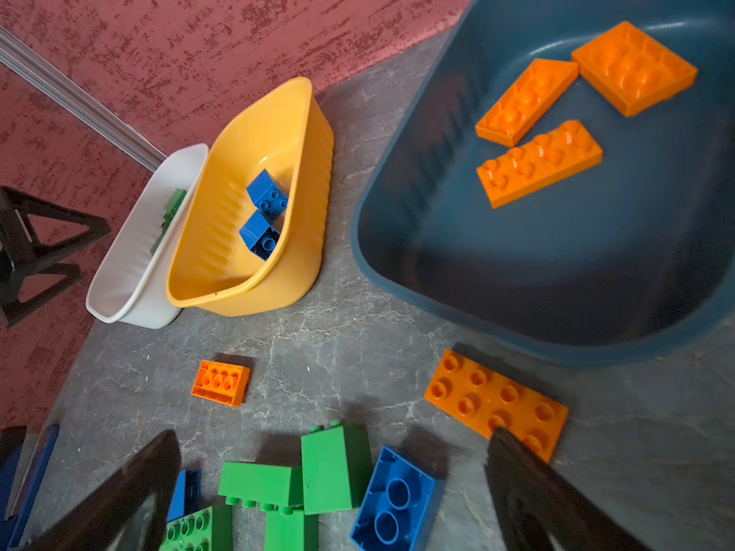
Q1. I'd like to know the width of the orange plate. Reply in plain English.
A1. Edge to edge, the orange plate spans 1.2 inches.

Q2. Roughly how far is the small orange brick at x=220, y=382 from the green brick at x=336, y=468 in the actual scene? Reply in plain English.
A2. Taking depth into account, the small orange brick at x=220, y=382 and the green brick at x=336, y=468 are 6.3 inches apart.

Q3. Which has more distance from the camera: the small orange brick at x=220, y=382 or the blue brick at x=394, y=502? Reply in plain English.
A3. Of the blue brick at x=394, y=502 and the small orange brick at x=220, y=382, the one with the larger depth is the small orange brick.

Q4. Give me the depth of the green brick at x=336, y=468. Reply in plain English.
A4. The green brick at x=336, y=468 is at a depth of 7.0 inches.

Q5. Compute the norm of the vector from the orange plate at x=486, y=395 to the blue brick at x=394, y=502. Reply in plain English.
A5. As the crow flies, the orange plate to the blue brick at x=394, y=502 is 2.8 inches.

